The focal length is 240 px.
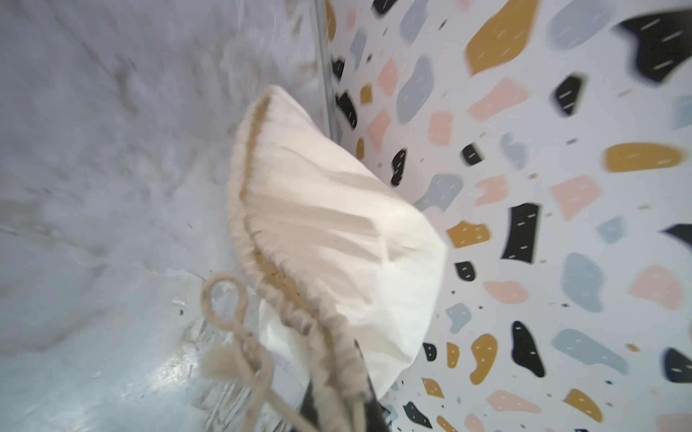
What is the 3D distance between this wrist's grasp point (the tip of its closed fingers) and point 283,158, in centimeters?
10.6

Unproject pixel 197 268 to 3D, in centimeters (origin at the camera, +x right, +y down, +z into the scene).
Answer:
(-11.2, 3.9, 18.9)

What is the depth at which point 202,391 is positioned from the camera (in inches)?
7.73

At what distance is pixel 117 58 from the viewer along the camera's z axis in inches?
5.98

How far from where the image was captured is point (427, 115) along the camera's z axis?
249mm

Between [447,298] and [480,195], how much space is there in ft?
0.387

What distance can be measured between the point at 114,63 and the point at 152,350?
0.181 m

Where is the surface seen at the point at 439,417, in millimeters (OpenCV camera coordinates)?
(132, 251, 321)

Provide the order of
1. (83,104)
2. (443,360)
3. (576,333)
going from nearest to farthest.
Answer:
(83,104) < (576,333) < (443,360)

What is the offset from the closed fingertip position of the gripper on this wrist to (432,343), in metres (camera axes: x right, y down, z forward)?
(0.115, 0.101, 0.208)

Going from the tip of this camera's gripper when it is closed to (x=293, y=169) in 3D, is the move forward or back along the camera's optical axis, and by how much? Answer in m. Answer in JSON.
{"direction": "forward", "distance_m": 0.055}

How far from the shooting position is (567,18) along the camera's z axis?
0.167 m

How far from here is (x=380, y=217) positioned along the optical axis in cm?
15.7

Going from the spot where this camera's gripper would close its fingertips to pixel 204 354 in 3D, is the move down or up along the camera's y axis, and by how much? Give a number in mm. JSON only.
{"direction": "down", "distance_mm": 55}

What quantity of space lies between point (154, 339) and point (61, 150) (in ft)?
0.413

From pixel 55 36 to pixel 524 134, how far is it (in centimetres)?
31.8

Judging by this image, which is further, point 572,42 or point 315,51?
point 315,51

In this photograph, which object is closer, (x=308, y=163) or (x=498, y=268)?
(x=308, y=163)

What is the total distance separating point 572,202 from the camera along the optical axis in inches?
7.35

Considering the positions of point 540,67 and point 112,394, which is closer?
point 112,394

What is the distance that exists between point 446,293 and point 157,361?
27.5 centimetres

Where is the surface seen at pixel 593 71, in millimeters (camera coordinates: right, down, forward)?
(172, -91, 164)

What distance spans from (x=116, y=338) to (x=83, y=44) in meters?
0.171

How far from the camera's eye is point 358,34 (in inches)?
11.16

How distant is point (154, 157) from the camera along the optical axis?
168 millimetres

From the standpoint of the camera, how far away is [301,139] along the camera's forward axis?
0.504 feet

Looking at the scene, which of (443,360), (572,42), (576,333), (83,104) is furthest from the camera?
(443,360)
